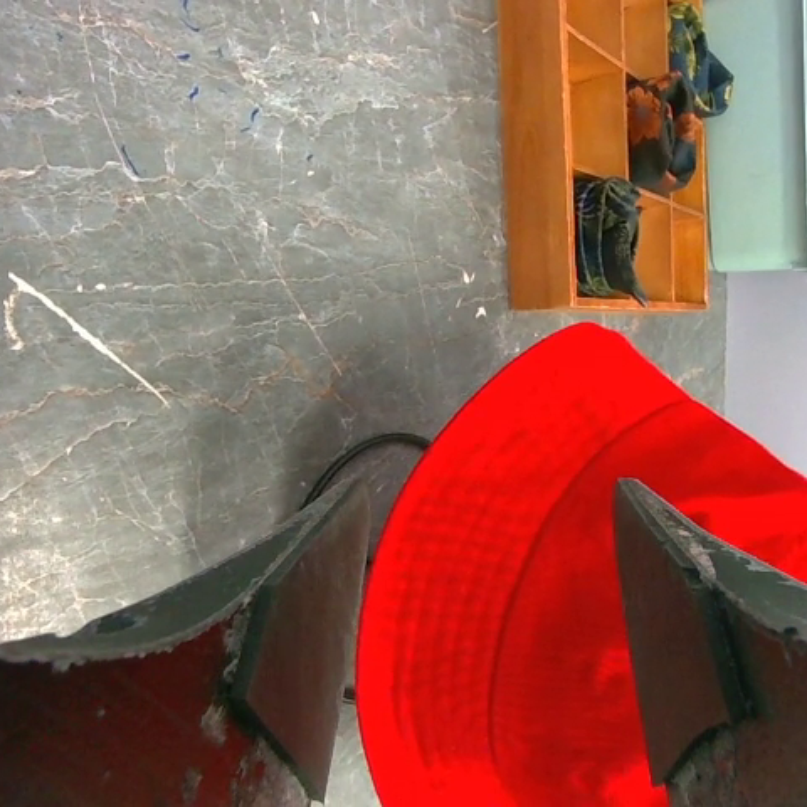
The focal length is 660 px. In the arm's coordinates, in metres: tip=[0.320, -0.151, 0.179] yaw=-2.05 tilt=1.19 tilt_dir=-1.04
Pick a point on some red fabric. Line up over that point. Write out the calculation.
Red fabric: pixel (496, 696)
Going straight down, the gripper lands at: (138, 461)
Error right in the image ≈ 0.067 m
Error up in the image ≈ -0.083 m
Image right, in the arm's axes = (cos(yaw), sin(yaw)) = (cos(-2.05), sin(-2.05)) = (-0.461, -0.887)
Image up, in the arm's axes = (-sin(yaw), cos(yaw)) = (0.887, -0.461)
Move = error right · image right + error up · image up = 0.067 · (-0.461, -0.887) + (-0.083) · (0.887, -0.461) = (-0.105, -0.021) m
New position = tip + move = (0.320, -0.151) + (-0.105, -0.021) = (0.215, -0.172) m
Distance to move = √((-0.105)² + (-0.021)²) = 0.107 m
Lined up to begin with (within 0.02 m)? 0.107 ≥ 0.02, so no
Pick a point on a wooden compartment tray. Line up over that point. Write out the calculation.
Wooden compartment tray: pixel (572, 51)
Going straight down, the gripper lands at: (138, 461)
Error right in the image ≈ 0.255 m
Error up in the image ≈ 0.259 m
Image right, in the arm's axes = (cos(yaw), sin(yaw)) = (cos(-2.05), sin(-2.05)) = (-0.461, -0.887)
Image up, in the arm's axes = (-sin(yaw), cos(yaw)) = (0.887, -0.461)
Move = error right · image right + error up · image up = 0.255 · (-0.461, -0.887) + 0.259 · (0.887, -0.461) = (0.112, -0.346) m
New position = tip + move = (0.320, -0.151) + (0.112, -0.346) = (0.432, -0.497) m
Distance to move = √(0.112² + (-0.346)²) = 0.364 m
Lined up to begin with (within 0.02 m)? 0.364 ≥ 0.02, so no
